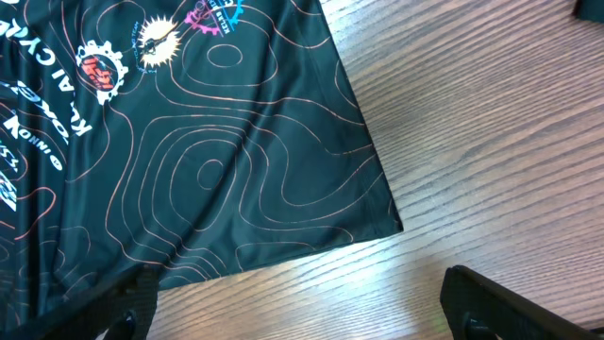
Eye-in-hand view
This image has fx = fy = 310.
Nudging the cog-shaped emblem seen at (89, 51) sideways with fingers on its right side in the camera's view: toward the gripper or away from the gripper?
away from the gripper
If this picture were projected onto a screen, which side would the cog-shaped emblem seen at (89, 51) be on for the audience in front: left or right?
left
